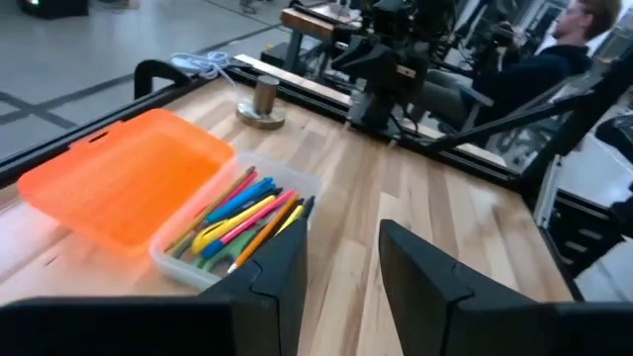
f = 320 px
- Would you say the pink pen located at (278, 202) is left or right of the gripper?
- Left.
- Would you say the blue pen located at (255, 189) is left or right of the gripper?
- Left.
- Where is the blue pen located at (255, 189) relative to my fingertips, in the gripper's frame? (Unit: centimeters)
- 9.6 centimeters left, 10.3 centimeters down and 30.5 centimeters forward.
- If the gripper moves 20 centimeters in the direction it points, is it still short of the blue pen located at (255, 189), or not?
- Yes.
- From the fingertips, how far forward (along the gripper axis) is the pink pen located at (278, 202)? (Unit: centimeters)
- Approximately 29.7 centimeters.
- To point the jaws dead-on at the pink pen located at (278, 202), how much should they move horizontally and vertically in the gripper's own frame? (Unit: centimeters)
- 6.5 centimeters left and 11.8 centimeters down.
